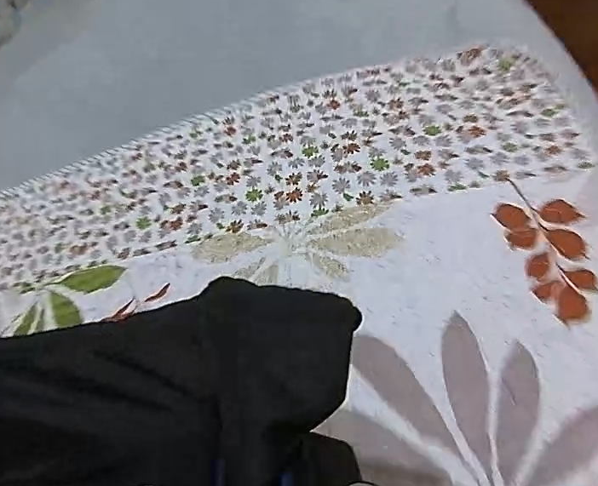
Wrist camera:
I'd like the distance from the camera to the spot at 573,248. Tell me briefly. Relative to the camera, the spot at 573,248 sits at a depth of 28.9 centimetres.
I'd like the distance from the camera to the spot at 491,210. Tell me briefly. Relative to the camera, the spot at 491,210 sits at a depth of 32.6 centimetres.
I'd like the distance from the camera to the spot at 588,298. Tell me briefly. Relative to the camera, the spot at 588,298 sits at a depth of 26.6 centimetres.
I'd like the distance from the camera to the spot at 337,225. Tell me briefly. Relative to the camera, the spot at 337,225 sits at a depth of 35.7 centimetres.
I'd like the distance from the camera to the spot at 90,310. Tell me briefly. Relative to the camera, the spot at 90,310 sits at a depth of 38.3 centimetres.
I'd like the distance from the camera to the spot at 230,262. Tell me briefly. Relative to the camera, the spot at 230,262 sits at a depth of 36.7 centimetres.
What depth does the camera see the spot at 370,73 at? Tell me briefly. The estimated depth of the spot at 370,73 from the camera is 45.7 centimetres.
